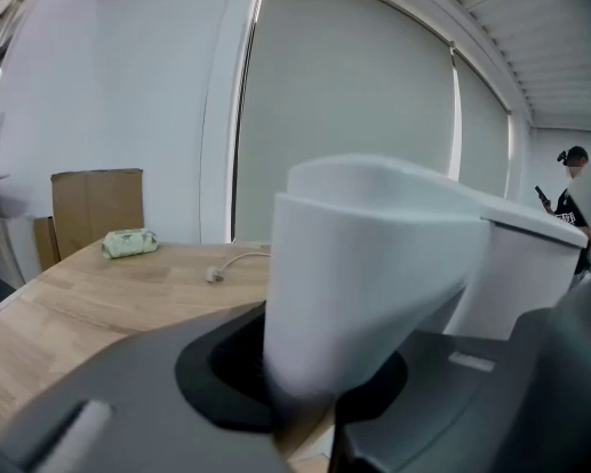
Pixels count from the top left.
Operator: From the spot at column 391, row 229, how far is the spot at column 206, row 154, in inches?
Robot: 26.9 inches.
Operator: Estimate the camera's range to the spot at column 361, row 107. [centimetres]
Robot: 80.3 centimetres.
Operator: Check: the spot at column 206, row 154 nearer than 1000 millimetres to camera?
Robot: Yes.
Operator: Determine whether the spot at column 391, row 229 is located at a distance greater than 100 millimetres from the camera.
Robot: No.
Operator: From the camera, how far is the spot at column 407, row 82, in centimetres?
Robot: 80.6 centimetres.
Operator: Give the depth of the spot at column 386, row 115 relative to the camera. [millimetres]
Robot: 852 millimetres.
